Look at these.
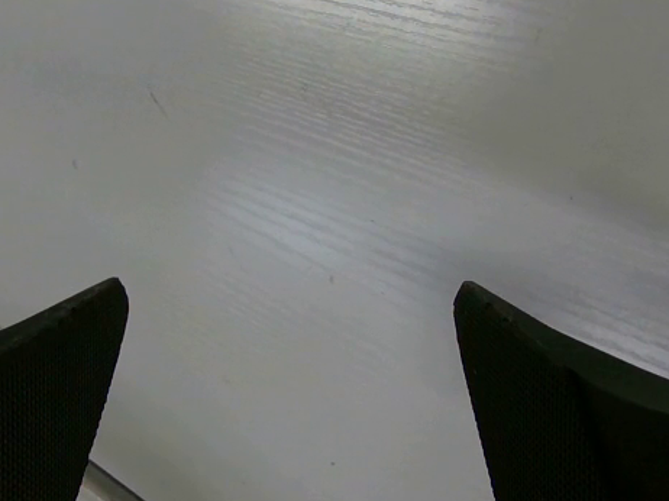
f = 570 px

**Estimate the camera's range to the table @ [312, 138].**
228 millimeters

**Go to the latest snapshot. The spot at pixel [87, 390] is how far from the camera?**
123 millimeters

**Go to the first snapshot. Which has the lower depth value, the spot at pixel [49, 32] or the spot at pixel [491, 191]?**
the spot at pixel [491, 191]

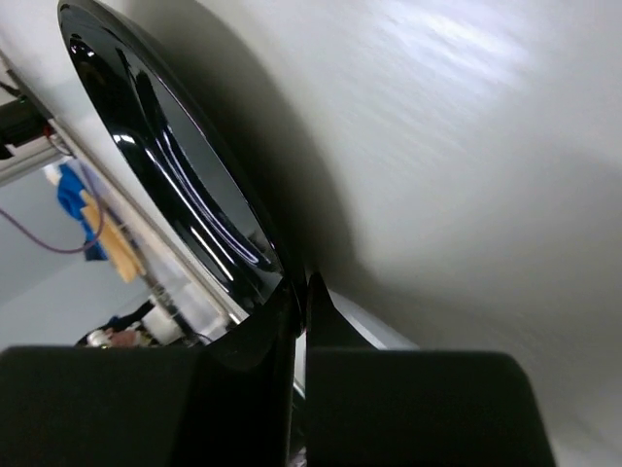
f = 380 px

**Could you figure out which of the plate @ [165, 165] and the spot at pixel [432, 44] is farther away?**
the plate @ [165, 165]

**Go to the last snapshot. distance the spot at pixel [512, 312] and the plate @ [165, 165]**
176 millimeters

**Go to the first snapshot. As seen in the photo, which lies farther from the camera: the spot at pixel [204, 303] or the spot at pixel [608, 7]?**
the spot at pixel [204, 303]

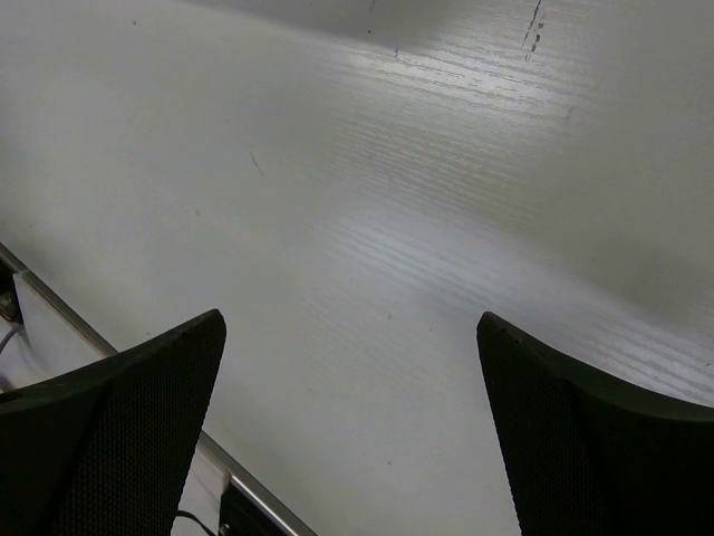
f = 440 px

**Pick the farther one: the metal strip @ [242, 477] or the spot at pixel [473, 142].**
the metal strip @ [242, 477]

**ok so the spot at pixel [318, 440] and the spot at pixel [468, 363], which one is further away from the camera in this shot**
the spot at pixel [318, 440]

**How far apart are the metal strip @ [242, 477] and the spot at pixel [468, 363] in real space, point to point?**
250 millimeters

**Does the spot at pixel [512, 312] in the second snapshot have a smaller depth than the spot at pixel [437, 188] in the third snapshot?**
yes

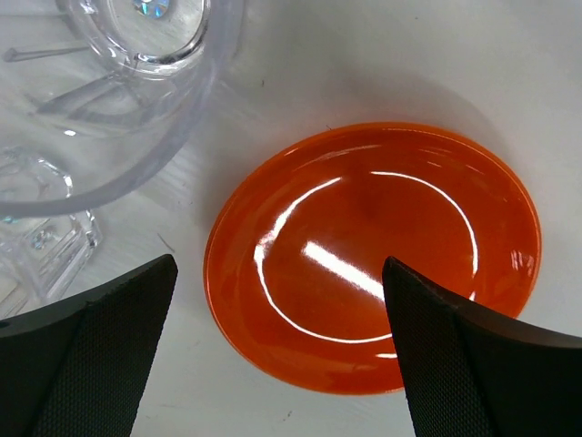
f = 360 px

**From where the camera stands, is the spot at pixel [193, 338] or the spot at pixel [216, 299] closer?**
the spot at pixel [216, 299]

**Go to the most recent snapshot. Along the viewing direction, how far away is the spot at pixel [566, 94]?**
140 millimeters

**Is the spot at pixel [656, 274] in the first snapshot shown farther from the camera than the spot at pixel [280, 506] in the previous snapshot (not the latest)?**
no

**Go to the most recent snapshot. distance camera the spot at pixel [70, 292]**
191 millimeters

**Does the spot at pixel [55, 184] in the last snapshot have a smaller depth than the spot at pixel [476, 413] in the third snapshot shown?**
yes

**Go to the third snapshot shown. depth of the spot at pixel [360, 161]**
212 millimeters

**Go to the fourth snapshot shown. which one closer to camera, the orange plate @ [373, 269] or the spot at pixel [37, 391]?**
the spot at pixel [37, 391]

